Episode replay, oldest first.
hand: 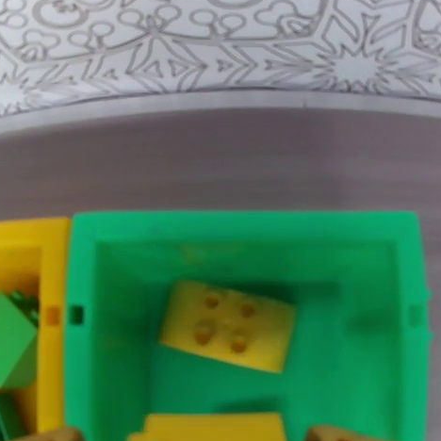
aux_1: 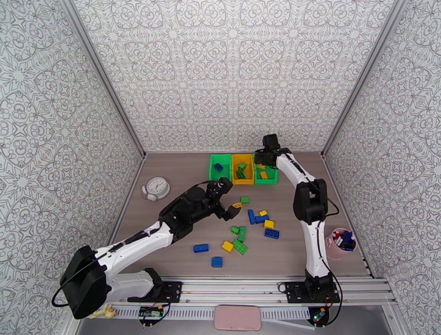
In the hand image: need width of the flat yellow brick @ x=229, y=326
3.2 centimeters.
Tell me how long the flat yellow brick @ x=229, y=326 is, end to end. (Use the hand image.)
5.7 centimeters.
